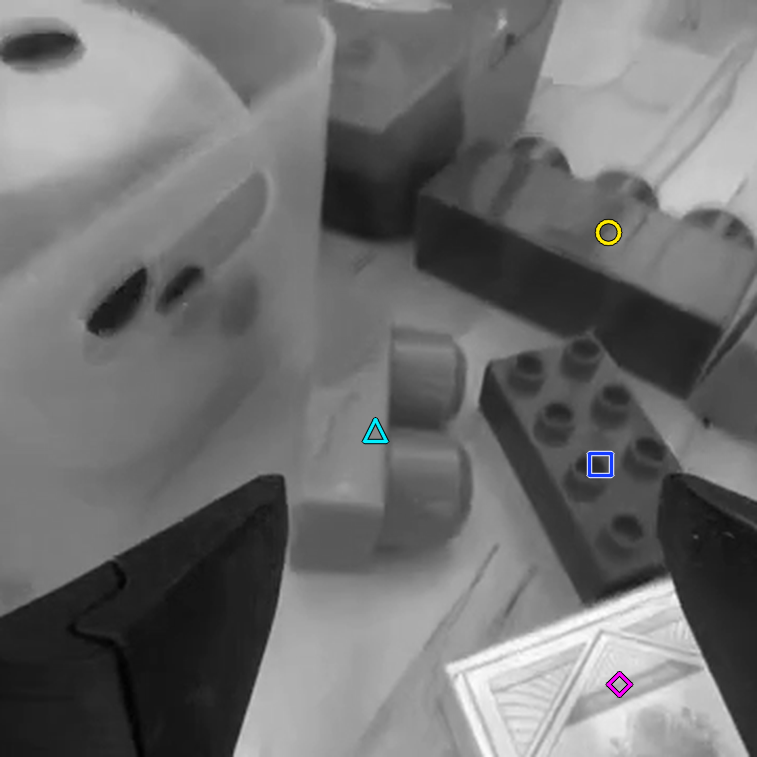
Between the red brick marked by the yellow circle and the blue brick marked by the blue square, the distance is 74 millimeters.
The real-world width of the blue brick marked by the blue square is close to 36 millimeters.
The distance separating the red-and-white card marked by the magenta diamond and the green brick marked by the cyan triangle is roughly 70 millimeters.
